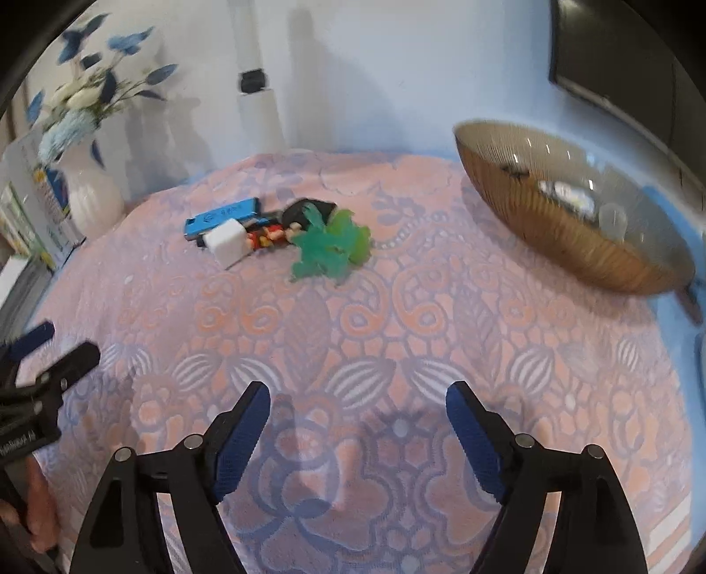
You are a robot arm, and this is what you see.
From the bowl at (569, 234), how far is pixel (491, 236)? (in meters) That's roughly 0.086 m.
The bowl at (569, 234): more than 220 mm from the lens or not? No.
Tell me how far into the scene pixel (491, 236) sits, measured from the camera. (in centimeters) That's 19.7 cm.
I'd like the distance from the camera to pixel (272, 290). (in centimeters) That's 17.5 cm.
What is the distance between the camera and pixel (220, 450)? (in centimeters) Depth: 6.4 cm.
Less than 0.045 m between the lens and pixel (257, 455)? No.
